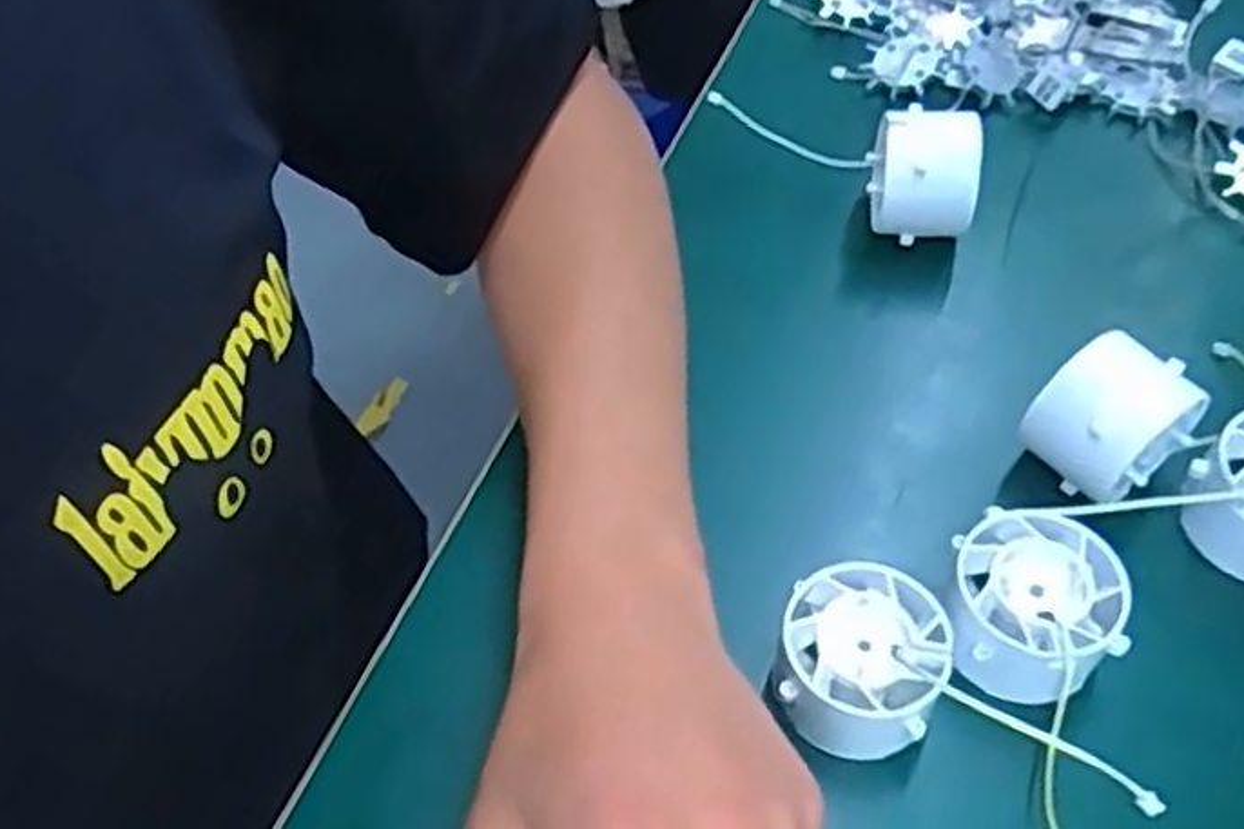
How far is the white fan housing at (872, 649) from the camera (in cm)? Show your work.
Opposite edges: (861, 561), (861, 761)
True size: about 6.2 cm
Size in the image = 761 - 561 = 200 px
Focal length: about 1110 px
Distance from the camera = focal length * true size / size in the image = 1110 * 6.2 / 200 = 34.4 cm
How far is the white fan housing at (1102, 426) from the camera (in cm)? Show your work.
Opposite edges: (1056, 473), (1179, 360)
True size: about 5.8 cm
Size in the image = sqrt((1179 - 1056)^2 + (473 - 360)^2) = 167 px
Distance from the camera = focal length * true size / size in the image = 1110 * 5.8 / 167 = 38.6 cm
